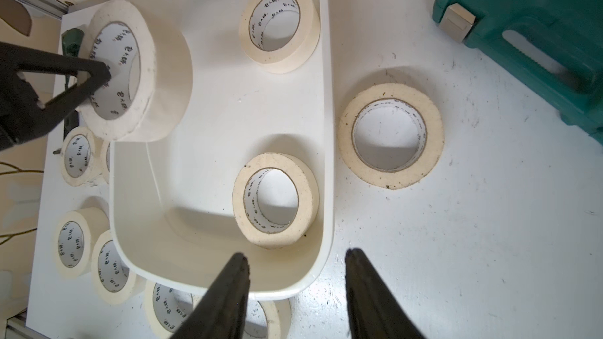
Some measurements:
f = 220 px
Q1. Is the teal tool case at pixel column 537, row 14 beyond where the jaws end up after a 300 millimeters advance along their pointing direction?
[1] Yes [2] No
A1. 2

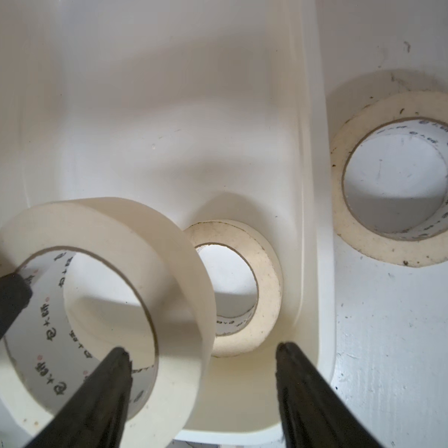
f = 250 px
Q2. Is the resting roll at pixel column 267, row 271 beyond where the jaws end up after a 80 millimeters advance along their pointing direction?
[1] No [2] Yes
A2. 2

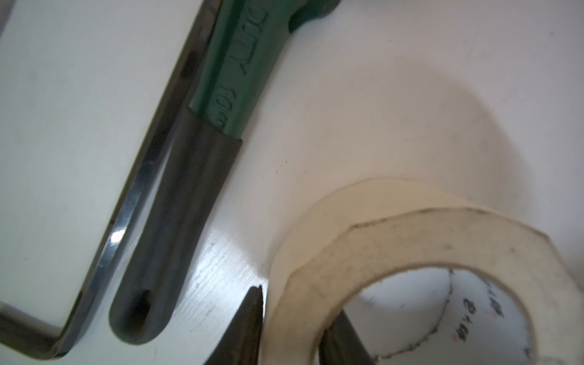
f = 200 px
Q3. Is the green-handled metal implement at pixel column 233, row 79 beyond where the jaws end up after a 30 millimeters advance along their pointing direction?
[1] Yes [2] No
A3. 2

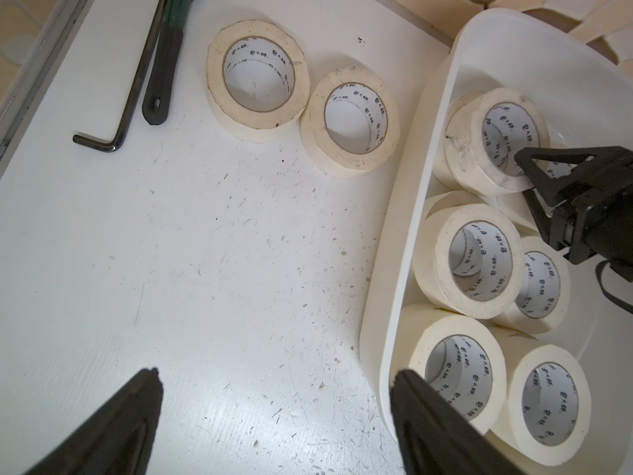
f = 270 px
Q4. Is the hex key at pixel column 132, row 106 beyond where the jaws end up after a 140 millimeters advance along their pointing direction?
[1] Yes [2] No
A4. 1

